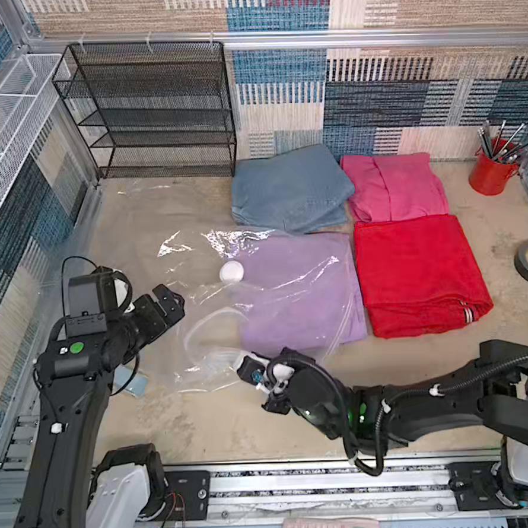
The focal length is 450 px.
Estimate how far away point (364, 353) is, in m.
0.898
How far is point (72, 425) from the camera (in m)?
0.473
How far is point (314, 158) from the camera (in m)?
1.153
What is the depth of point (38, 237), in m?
1.009
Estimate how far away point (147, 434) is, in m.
0.817
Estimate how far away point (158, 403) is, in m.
0.852
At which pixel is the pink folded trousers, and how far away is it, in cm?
(385, 188), 109.7 cm
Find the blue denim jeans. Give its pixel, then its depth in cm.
(304, 190), 111.6 cm
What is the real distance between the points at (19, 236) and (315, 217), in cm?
63.6
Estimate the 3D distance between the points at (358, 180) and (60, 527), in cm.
88.0
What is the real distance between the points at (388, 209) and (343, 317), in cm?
32.1
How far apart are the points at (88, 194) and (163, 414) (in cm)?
66.4
